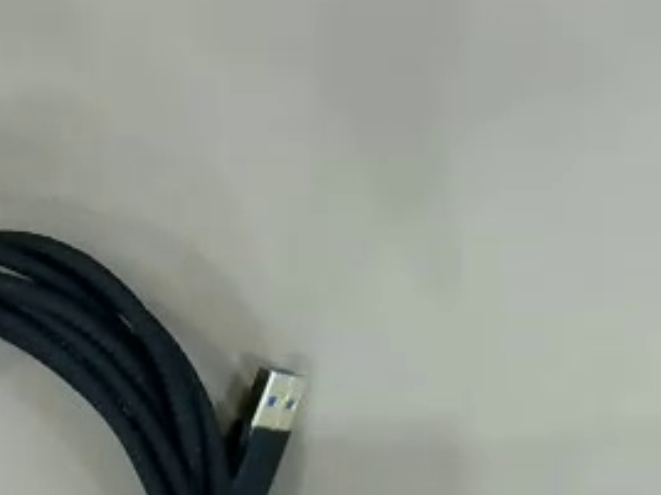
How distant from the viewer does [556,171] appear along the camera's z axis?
0.186 metres

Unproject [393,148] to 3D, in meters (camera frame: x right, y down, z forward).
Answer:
(0.013, -0.021, 0.185)

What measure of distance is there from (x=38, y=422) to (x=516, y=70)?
127 mm

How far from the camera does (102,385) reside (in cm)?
16.9

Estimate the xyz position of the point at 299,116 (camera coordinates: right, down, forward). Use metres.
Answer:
(-0.006, -0.027, 0.184)

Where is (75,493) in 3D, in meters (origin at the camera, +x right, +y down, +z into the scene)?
(-0.056, 0.053, 0.186)

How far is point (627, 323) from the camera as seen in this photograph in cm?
18.9

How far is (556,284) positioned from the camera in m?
0.188

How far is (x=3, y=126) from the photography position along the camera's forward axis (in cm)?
18.1

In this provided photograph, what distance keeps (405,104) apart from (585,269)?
0.052m

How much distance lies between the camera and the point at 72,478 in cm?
18.6

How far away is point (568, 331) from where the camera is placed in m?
0.189

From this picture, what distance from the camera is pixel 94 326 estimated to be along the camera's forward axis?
16.8cm

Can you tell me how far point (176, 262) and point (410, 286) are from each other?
0.161 ft

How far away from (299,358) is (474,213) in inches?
1.88

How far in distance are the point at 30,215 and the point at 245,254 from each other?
0.046 m

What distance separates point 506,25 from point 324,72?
4.0 centimetres

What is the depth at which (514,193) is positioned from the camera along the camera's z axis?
0.612 ft
